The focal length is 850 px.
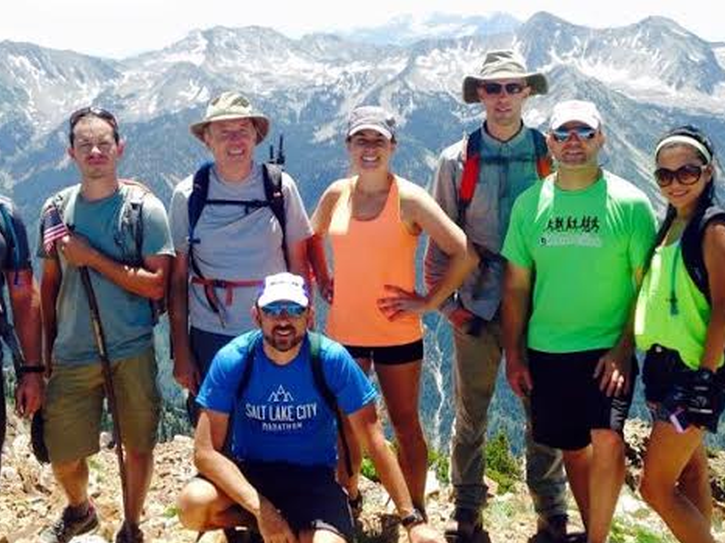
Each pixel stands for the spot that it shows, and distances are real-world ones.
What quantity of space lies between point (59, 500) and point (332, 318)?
5.19 meters

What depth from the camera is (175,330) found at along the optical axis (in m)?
8.87

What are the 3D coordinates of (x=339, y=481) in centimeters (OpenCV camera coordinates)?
(-24, 232, 949)

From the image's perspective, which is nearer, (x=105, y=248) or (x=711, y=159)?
(x=711, y=159)

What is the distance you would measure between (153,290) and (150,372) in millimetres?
1043

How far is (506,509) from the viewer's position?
1082 cm

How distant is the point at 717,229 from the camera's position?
699 centimetres

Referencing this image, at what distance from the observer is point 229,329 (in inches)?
349

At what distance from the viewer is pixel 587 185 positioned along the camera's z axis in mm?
7974

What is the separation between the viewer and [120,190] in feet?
28.4

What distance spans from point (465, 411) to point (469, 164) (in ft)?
9.11

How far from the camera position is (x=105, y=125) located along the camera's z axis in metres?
8.45

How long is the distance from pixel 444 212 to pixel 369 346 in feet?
5.50

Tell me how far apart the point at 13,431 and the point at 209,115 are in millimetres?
15904

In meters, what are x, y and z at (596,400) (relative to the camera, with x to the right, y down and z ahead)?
(2.25, 1.24, 8.12)

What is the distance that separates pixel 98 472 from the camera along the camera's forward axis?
13.3 meters

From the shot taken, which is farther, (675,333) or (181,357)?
(181,357)

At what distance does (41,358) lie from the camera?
8.63 metres

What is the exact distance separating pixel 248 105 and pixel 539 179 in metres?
3.28

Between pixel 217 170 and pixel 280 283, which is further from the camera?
pixel 217 170

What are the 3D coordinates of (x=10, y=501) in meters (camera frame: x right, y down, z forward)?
(-4.63, 3.03, 11.48)
